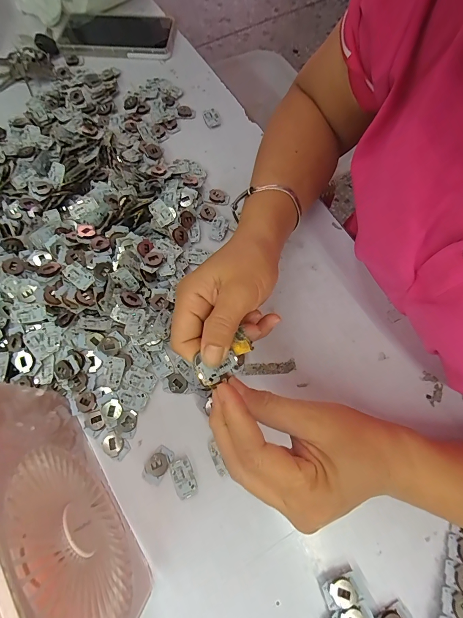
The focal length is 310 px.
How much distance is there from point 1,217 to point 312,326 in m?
0.36

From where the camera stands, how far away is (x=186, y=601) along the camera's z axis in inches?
9.36

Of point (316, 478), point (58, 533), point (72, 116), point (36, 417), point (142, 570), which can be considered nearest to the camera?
point (316, 478)

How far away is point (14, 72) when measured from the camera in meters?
0.43

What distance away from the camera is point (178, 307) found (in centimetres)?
22.5

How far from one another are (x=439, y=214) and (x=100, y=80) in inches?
18.21

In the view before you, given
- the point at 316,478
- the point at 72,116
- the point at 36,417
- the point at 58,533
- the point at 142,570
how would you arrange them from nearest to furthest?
the point at 316,478, the point at 58,533, the point at 142,570, the point at 36,417, the point at 72,116

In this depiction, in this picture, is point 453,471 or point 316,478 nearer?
point 316,478

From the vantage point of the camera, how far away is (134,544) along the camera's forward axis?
241mm

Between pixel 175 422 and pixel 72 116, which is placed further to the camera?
pixel 72 116

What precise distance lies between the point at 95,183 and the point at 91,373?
0.21 metres

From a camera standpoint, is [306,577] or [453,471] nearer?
[453,471]

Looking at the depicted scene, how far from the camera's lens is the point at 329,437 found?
0.19 m

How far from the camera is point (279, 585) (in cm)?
24.4

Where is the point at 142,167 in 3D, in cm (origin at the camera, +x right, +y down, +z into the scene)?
(-10.8, -17.2, 37.3)

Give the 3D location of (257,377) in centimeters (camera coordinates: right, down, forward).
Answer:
(2.5, 6.7, 29.8)

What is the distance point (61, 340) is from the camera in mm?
298

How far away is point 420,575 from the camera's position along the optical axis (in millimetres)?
245

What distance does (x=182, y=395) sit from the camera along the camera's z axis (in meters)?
0.29

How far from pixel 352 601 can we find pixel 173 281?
0.998ft

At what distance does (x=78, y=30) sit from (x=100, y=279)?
0.43m

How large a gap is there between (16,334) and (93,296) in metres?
0.08

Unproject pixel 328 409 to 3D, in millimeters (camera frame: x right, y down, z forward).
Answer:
(64, 66, 202)
